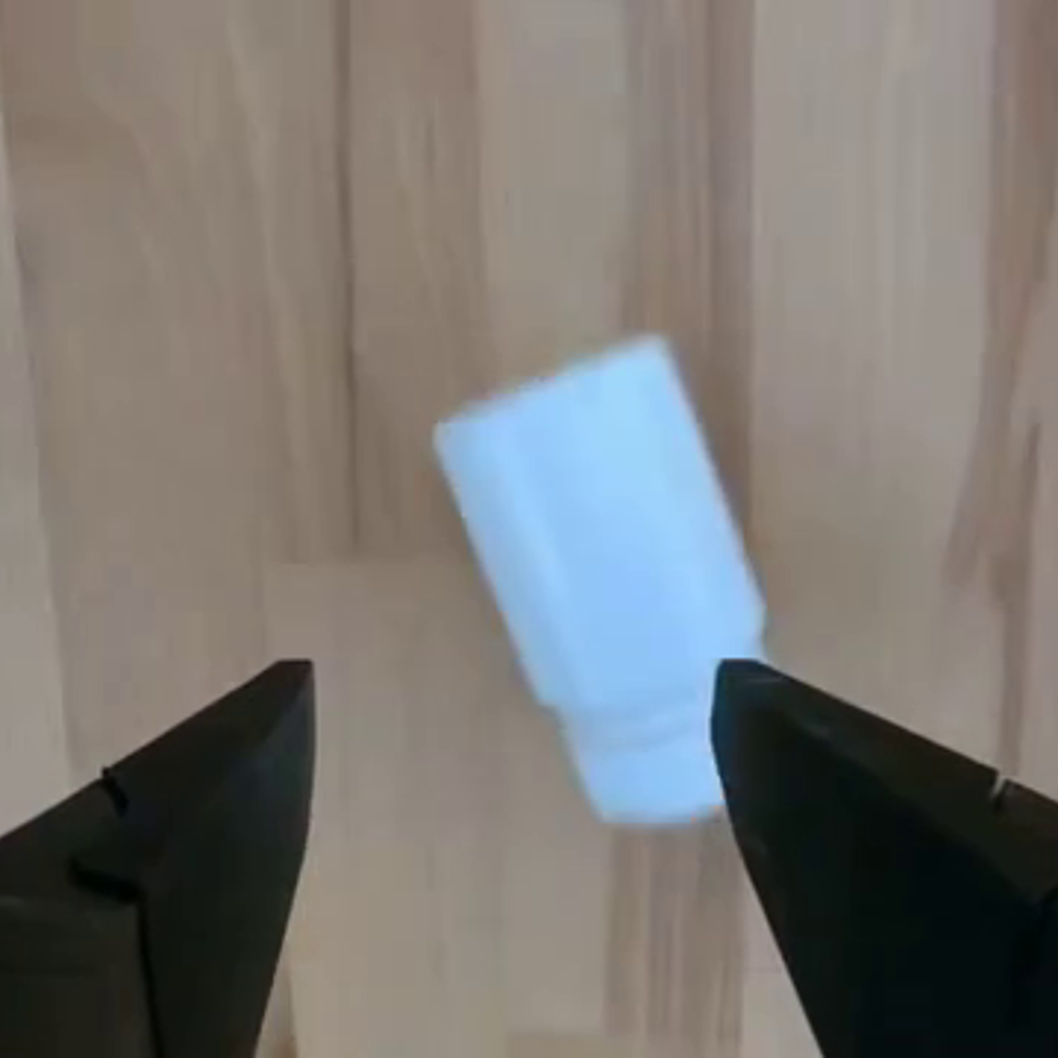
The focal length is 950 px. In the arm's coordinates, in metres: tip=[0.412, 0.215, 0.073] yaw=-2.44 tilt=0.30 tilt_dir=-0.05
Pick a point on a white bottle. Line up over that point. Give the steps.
White bottle: at (574, 456)
Going straight down, the gripper lands at: (556, 585)
Error right in the picture ≈ 0.003 m
Error up in the picture ≈ 0.022 m
Picture right, in the arm's axes = (cos(yaw), sin(yaw)) = (cos(-2.44), sin(-2.44)) = (-0.764, -0.645)
Picture up, in the arm's axes = (-sin(yaw), cos(yaw)) = (0.645, -0.764)
Move = error right × picture right + error up × picture up = 0.003 × (-0.764, -0.645) + 0.022 × (0.645, -0.764) = (0.012, -0.019) m
Goal = tip + move = (0.412, 0.215) + (0.012, -0.019) = (0.424, 0.196) m
Length of the move = √(0.012² + (-0.019)²) = 0.022 m
Already lined up (within 0.02 m)? 0.022 ≥ 0.02, so no
